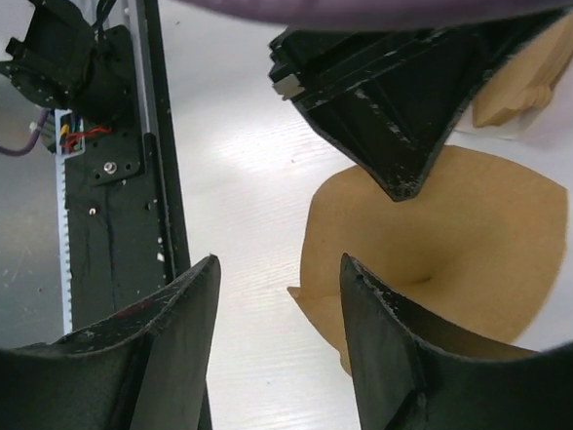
[request] does point 142,185 sit closer to the lens than point 184,348 does
[reply] No
[request] does point 155,408 sit closer to the lens than point 320,298 does
[reply] Yes
[request] does point 187,351 sit further than 5.4 cm away from the lens
[reply] Yes
[request] From the camera, how far is point 413,41?
[reply] About 11.1 cm from the camera.
[request] Please report the distance between the lens and point 316,34.
[reply] The depth is 11.2 cm.
